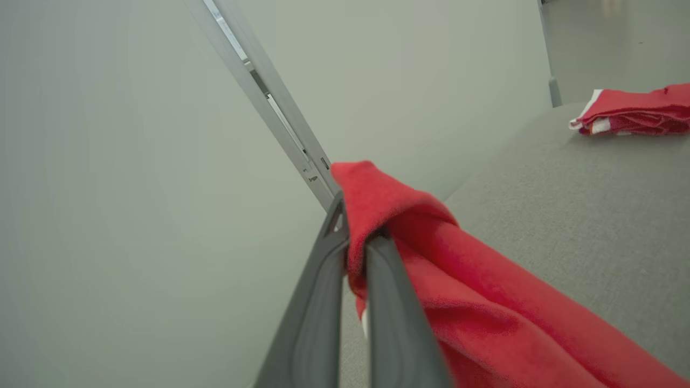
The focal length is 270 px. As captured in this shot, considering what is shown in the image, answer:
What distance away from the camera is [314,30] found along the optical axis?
59.8cm

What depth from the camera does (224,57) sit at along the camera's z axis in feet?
1.740

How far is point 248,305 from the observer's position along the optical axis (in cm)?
64.0

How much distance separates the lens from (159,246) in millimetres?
535

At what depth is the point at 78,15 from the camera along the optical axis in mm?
420

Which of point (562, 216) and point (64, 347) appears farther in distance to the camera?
point (64, 347)

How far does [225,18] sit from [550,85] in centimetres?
116.8

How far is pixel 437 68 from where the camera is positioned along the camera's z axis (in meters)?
0.765

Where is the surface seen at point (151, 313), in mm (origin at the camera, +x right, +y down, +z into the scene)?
(-416, 280, 548)

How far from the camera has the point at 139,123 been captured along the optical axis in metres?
0.488

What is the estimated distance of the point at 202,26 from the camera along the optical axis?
50.4cm

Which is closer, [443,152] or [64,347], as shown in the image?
[64,347]

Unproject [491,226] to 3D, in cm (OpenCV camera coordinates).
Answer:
(22.0, 6.2, 38.8)

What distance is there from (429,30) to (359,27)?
0.226 metres

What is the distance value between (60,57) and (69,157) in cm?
17.3

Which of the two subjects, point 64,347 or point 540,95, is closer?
point 64,347

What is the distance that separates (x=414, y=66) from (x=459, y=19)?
0.726 ft

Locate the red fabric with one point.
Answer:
[378, 199]
